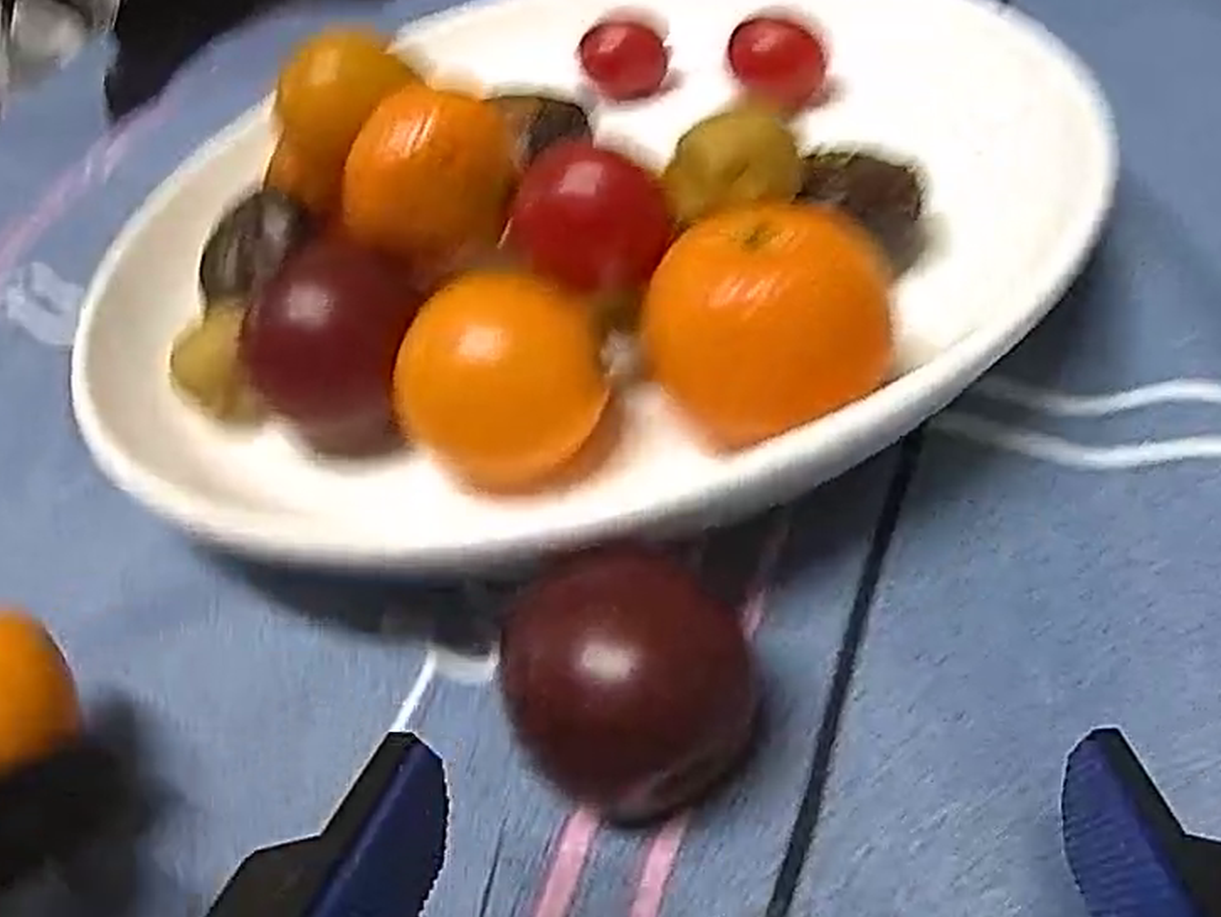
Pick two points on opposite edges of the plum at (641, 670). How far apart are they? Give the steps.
Actual size ≈ 3.6 cm
Opposite edges: (535, 766), (723, 598)
Apparent size = sqrt((723 - 535)^2 + (766 - 598)^2) = 252 px
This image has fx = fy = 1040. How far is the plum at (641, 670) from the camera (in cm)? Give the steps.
Distance = focal length * actual size / apparent size = 1040 * 3.6 / 252 = 14.9 cm
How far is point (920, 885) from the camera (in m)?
0.14
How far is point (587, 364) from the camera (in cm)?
18.0
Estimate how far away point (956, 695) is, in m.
0.16
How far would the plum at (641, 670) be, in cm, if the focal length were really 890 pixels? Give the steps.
Distance = focal length * actual size / apparent size = 890 * 3.6 / 252 = 12.7 cm
